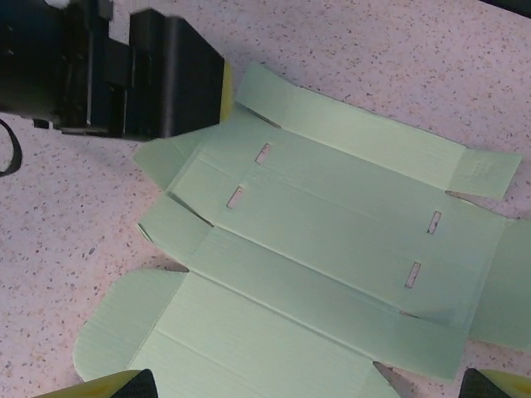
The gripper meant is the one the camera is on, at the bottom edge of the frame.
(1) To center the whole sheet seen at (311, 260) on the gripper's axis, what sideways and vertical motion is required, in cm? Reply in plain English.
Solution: Shift 0.4 cm right and 6.2 cm down.
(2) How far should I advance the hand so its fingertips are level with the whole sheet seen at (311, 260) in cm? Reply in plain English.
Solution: Looks like 17.8 cm.
